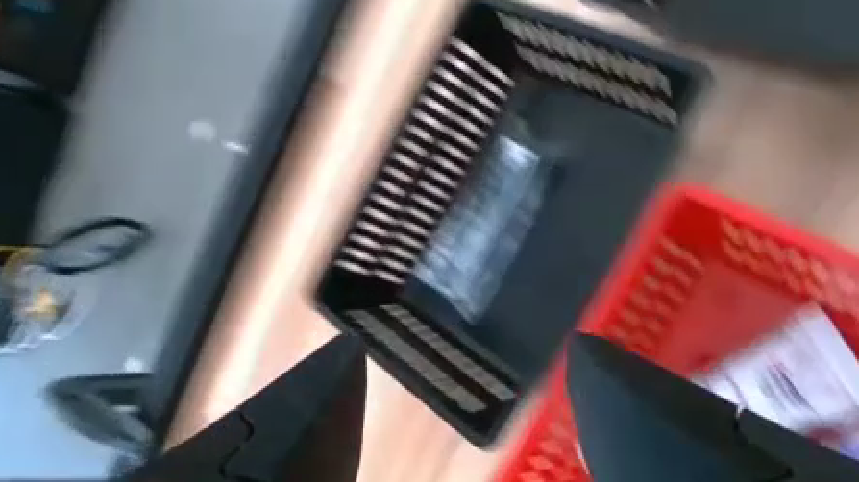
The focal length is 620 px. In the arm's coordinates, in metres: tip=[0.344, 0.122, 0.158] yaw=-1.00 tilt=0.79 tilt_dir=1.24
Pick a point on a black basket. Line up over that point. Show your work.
Black basket: at (506, 212)
Spot straight below the gripper: (666, 393)
Offset right in the picture ≈ -0.060 m
Offset up in the picture ≈ 0.082 m
Picture right, in the arm's axes = (cos(yaw), sin(yaw)) = (cos(-1.00), sin(-1.00)) = (0.540, -0.841)
Picture up, in the arm's axes = (-sin(yaw), cos(yaw)) = (0.841, 0.540)
Move = offset right · picture right + offset up · picture up = -0.060 · (0.540, -0.841) + 0.082 · (0.841, 0.540) = (0.037, 0.095) m
Target = tip + move = (0.344, 0.122) + (0.037, 0.095) = (0.381, 0.217) m
Length of the move = √(0.037² + 0.095²) = 0.102 m
Already lined up (within 0.02 m)? 0.102 ≥ 0.02, so no
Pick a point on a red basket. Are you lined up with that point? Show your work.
Red basket: at (756, 367)
Spot straight below the gripper: (666, 393)
Offset right in the picture ≈ 0.034 m
Offset up in the picture ≈ 0.008 m
Picture right, in the arm's axes = (cos(yaw), sin(yaw)) = (cos(-1.00), sin(-1.00)) = (0.540, -0.841)
Picture up, in the arm's axes = (-sin(yaw), cos(yaw)) = (0.841, 0.540)
Move = offset right · picture right + offset up · picture up = 0.034 · (0.540, -0.841) + 0.008 · (0.841, 0.540) = (0.025, -0.024) m
Target = tip + move = (0.344, 0.122) + (0.025, -0.024) = (0.369, 0.098) m
Length of the move = √(0.025² + (-0.024)²) = 0.035 m
Lined up (within 0.02 m)? 0.035 ≥ 0.02, so no
